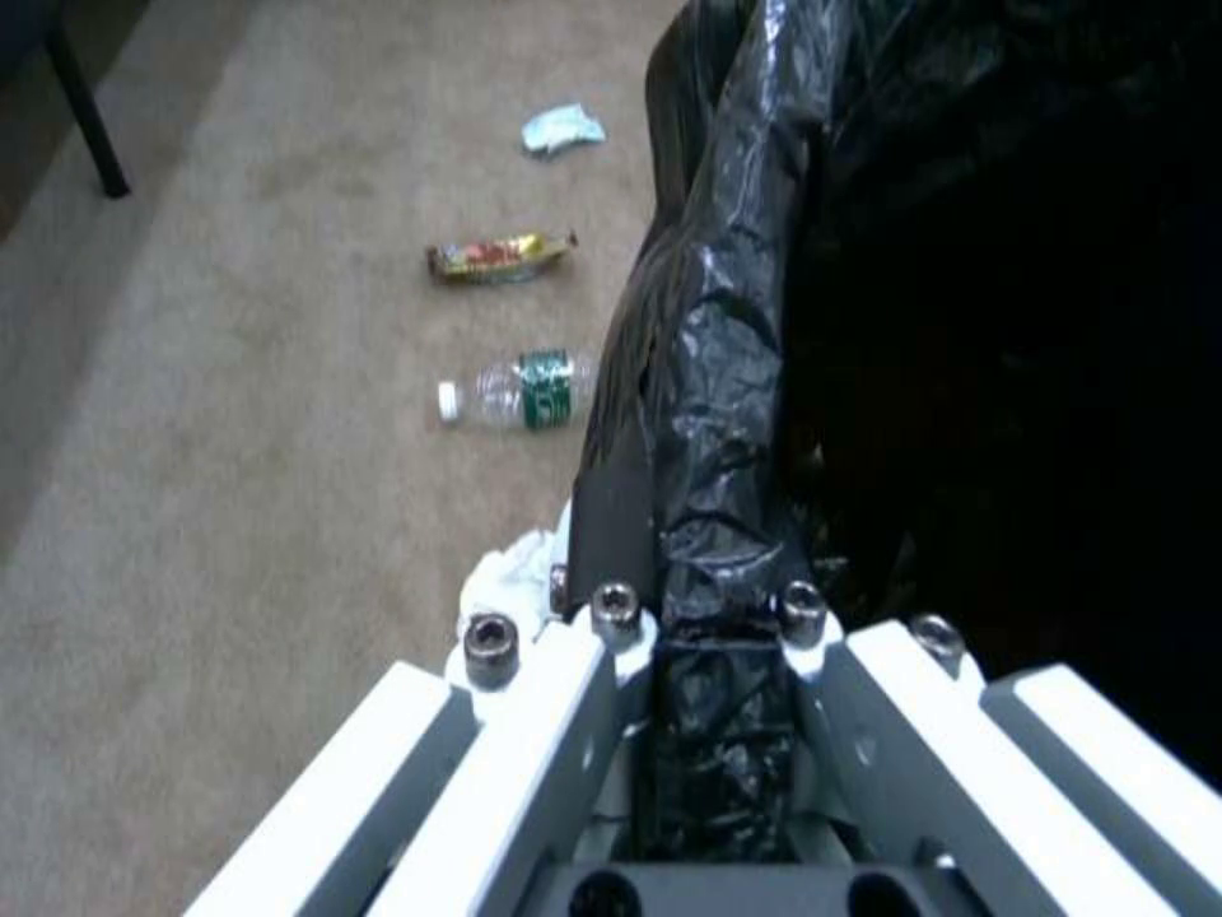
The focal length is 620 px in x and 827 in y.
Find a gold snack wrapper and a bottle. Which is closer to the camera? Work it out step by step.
Gold snack wrapper: at (503, 259), depth ≈ 82.7 cm
Bottle: at (541, 390), depth ≈ 68.2 cm
Depths: 68.2 < 82.7
Answer: bottle
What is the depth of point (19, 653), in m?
0.513
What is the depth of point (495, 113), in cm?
103.1
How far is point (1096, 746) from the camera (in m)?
0.070
